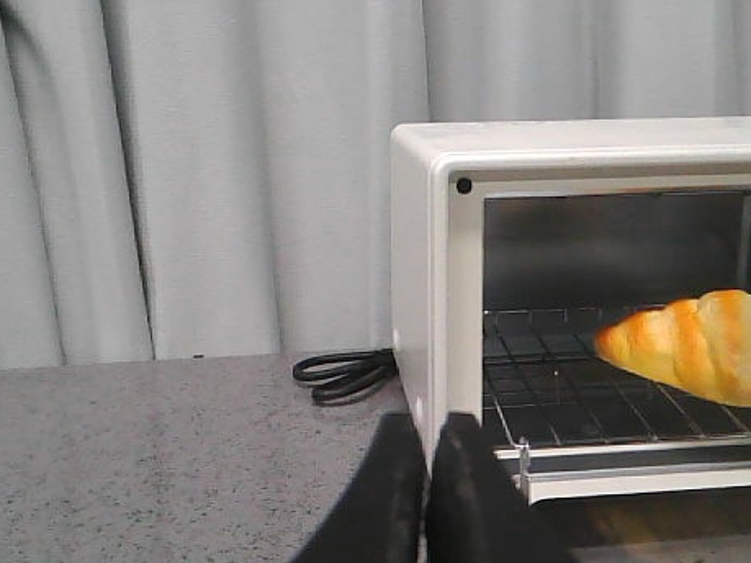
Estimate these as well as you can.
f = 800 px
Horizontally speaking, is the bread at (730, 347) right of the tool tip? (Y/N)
Y
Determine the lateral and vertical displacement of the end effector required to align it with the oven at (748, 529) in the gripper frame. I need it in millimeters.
The alignment correction needed for the oven at (748, 529) in the gripper's frame is 176 millimeters to the right and 226 millimeters down.
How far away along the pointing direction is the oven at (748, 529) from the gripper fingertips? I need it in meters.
Estimated 0.256 meters.
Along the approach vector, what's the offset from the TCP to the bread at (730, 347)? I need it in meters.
About 0.255 meters, forward only.
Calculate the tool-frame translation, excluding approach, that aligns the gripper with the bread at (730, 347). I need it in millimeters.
The gripper should go 152 millimeters to the right and 116 millimeters down.
